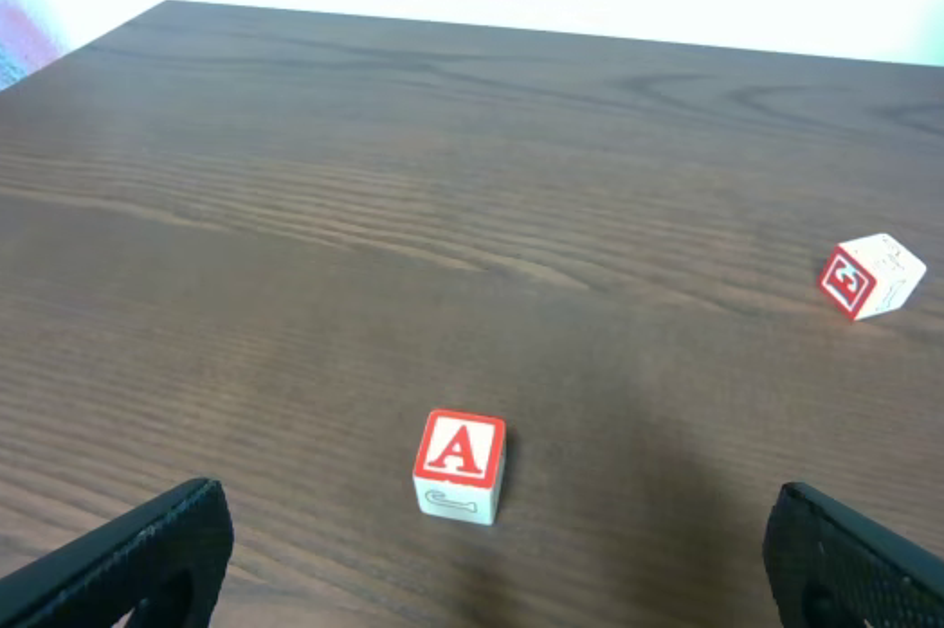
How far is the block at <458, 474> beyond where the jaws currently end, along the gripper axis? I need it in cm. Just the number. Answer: 9.3
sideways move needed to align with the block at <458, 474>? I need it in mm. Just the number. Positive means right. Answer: -12
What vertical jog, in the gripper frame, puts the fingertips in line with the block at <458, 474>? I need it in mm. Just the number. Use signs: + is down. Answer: 76
